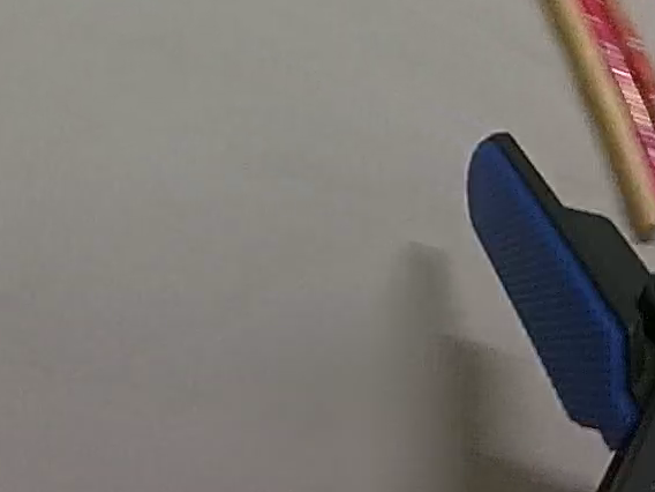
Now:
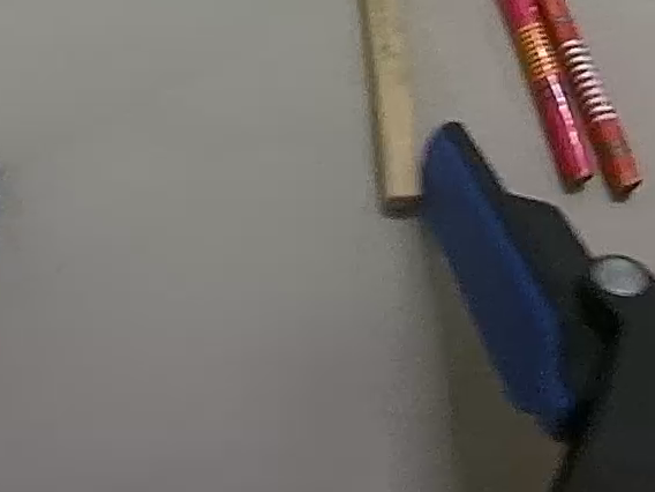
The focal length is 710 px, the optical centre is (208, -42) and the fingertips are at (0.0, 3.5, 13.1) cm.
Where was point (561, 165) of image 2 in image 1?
[653, 199]
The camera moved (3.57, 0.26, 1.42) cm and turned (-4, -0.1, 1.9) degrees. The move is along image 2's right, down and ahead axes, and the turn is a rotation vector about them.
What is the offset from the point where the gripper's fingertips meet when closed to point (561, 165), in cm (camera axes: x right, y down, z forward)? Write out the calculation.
Same point in image 1: (653, 199)
Lens distortion: too large to triangulate
Depth ≈ 12.1 cm
Right of the camera ≈ 6.8 cm
Down from the camera ≈ 4.0 cm
From the fingertips = (right, down, depth) - fingertips = (6.8, 4.0, 12.1) - (0.0, 3.5, 13.1) = (6.8, 0.5, -1.0) cm
Is that point where the fingertips would close? no
